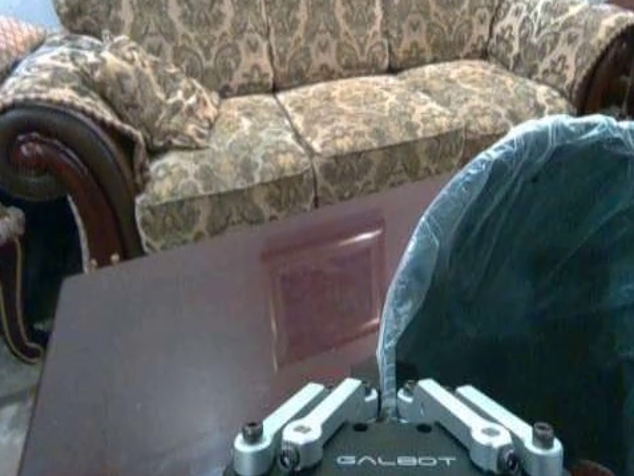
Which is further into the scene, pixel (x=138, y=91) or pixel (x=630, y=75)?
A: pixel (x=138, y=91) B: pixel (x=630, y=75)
B
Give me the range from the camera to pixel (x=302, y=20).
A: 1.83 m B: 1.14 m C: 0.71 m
A
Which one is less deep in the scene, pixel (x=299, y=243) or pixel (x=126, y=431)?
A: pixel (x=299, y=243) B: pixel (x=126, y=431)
B
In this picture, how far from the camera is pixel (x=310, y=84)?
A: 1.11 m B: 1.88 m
B
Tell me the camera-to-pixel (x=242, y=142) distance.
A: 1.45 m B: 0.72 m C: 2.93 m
A
